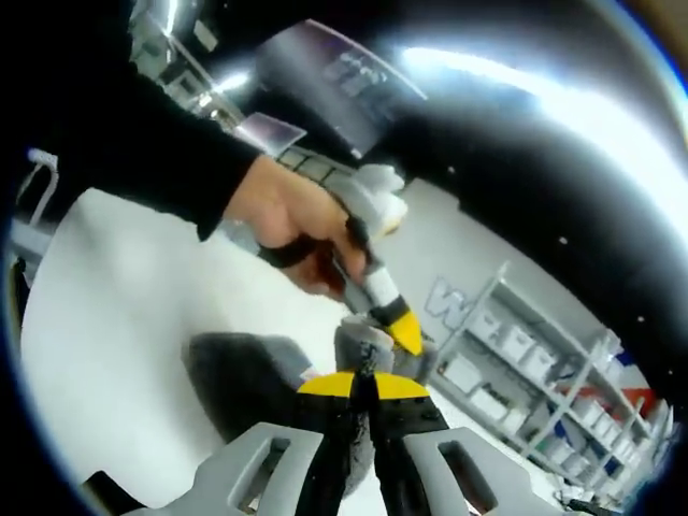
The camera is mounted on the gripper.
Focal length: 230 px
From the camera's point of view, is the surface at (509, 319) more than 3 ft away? Yes
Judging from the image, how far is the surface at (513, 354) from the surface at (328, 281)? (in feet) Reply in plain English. ~7.0 ft
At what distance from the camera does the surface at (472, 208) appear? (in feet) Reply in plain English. It's roughly 9.1 ft from the lens.
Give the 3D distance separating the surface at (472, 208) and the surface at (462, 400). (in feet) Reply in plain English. Somewhere around 7.8 ft.
